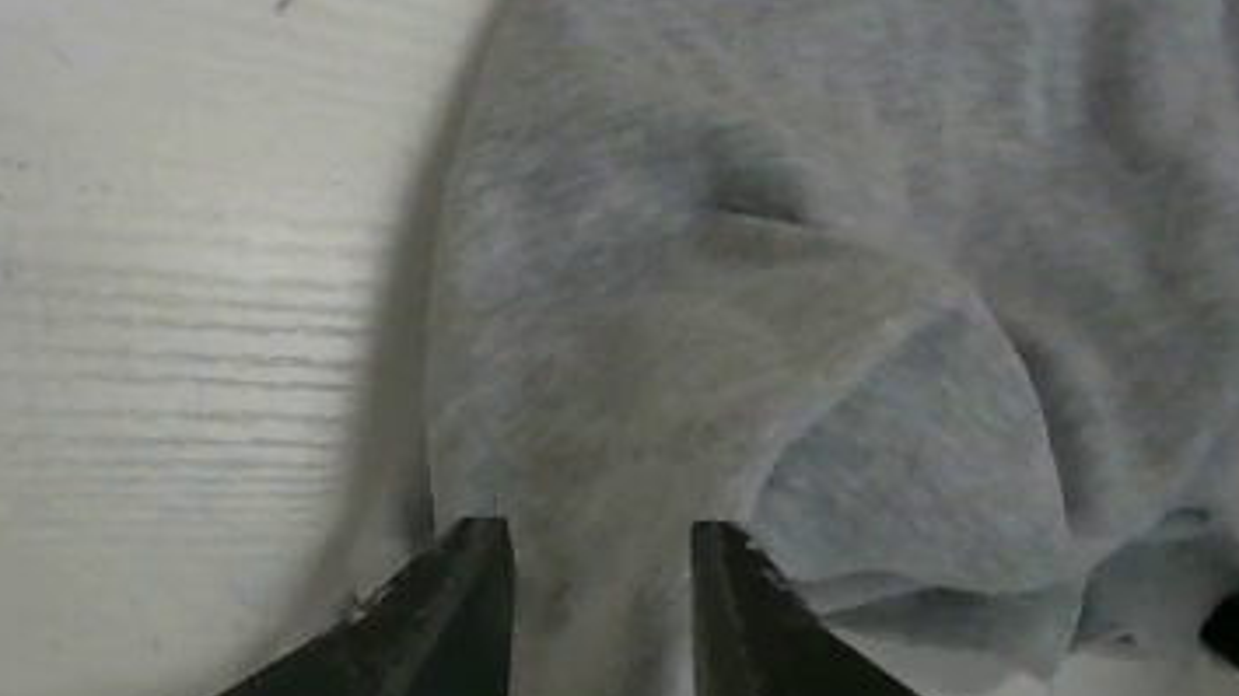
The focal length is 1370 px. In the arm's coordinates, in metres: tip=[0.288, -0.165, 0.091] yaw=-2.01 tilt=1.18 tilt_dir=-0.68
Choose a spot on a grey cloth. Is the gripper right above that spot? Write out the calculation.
Grey cloth: pixel (936, 40)
Where the gripper would land: (358, 606)
Gap right in the image ≈ 0.121 m
Gap up in the image ≈ 0.126 m
Image right, in the arm's axes = (cos(yaw), sin(yaw)) = (cos(-2.01), sin(-2.01)) = (-0.425, -0.905)
Image up, in the arm's axes = (-sin(yaw), cos(yaw)) = (0.905, -0.425)
Move = gap right · image right + gap up · image up = 0.121 · (-0.425, -0.905) + 0.126 · (0.905, -0.425) = (0.063, -0.163) m
Target = tip + move = (0.288, -0.165) + (0.063, -0.163) = (0.351, -0.328) m
Length of the move = √(0.063² + (-0.163)²) = 0.175 m
Lined up (within 0.02 m)? 0.175 ≥ 0.02, so no
